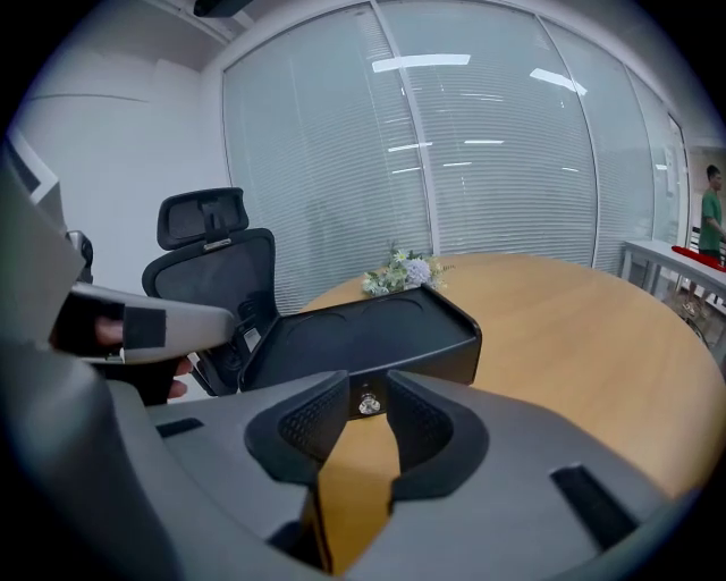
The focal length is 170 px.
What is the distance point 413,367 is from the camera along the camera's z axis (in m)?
0.137

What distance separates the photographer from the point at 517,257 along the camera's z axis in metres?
0.520

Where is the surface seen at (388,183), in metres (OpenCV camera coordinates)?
(0.100, -0.458, 0.670)

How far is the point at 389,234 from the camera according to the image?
2.473ft

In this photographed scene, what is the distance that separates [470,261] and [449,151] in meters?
0.479

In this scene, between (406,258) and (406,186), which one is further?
(406,186)

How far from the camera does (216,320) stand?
0.268 ft

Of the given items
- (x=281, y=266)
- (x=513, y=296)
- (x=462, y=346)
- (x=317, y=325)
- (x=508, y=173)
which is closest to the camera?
(x=462, y=346)

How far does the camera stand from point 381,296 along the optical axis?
0.834ft

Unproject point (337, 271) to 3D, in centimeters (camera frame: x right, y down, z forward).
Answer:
(-14.2, -9.0, 86.9)

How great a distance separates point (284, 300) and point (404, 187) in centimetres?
90.4

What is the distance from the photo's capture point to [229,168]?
0.745 meters

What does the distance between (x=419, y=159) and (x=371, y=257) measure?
48.5cm

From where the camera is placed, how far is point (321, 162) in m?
0.678

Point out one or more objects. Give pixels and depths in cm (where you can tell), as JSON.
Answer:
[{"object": "glass wall", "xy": [478, 148]}, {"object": "black office chair", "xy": [209, 267], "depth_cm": 43.2}, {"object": "black box", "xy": [363, 336], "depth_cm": 18.1}, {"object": "small metallic knob", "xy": [369, 404], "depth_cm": 13.5}]

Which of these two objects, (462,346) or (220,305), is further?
(220,305)

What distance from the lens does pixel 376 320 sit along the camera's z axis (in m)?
0.205

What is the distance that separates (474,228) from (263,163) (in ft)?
3.604
